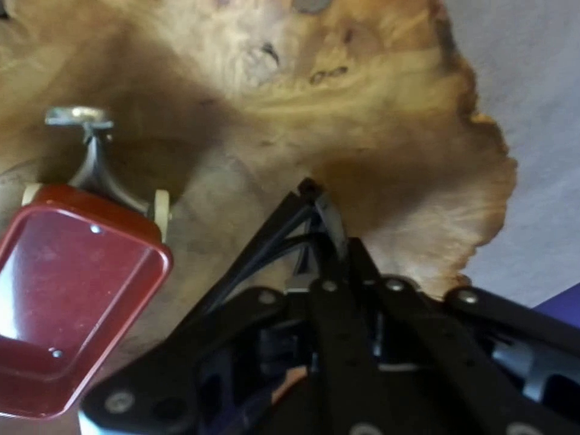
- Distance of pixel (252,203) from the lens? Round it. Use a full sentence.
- Pixel (252,203) lies at roughly 7 inches from the camera.
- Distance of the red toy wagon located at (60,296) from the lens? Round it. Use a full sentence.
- The red toy wagon located at (60,296) lies at roughly 6 inches from the camera.
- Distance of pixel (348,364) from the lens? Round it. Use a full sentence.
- Pixel (348,364) lies at roughly 4 inches from the camera.
